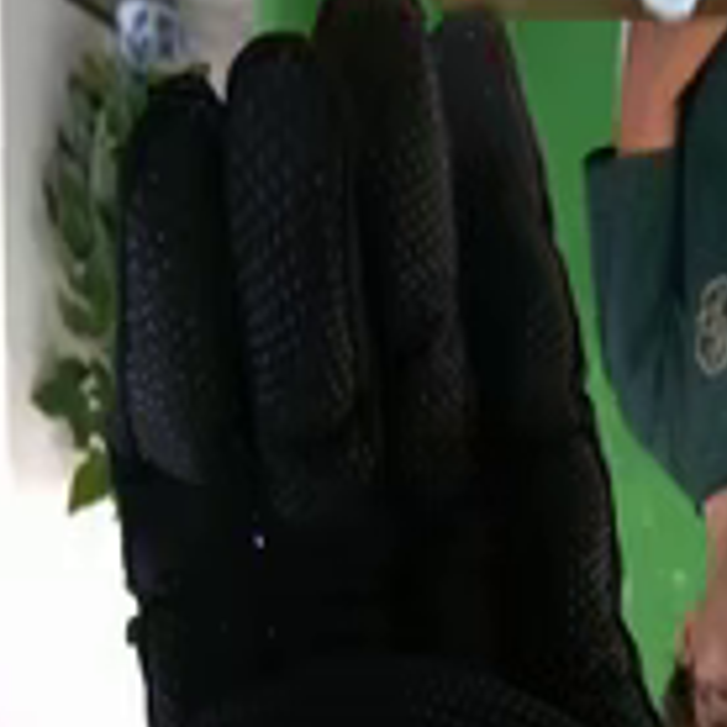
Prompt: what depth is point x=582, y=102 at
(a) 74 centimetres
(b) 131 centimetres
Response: b

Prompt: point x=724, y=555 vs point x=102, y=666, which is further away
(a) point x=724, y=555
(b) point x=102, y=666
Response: b

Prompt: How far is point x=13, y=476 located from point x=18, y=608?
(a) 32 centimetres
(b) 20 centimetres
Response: a

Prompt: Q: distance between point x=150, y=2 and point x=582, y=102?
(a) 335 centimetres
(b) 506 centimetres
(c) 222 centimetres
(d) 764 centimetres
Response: c

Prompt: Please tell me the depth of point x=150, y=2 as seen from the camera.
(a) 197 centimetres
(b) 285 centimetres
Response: b

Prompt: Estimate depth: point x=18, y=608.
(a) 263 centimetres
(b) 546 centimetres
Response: a

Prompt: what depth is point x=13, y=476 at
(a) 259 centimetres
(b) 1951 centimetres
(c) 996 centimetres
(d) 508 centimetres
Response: a

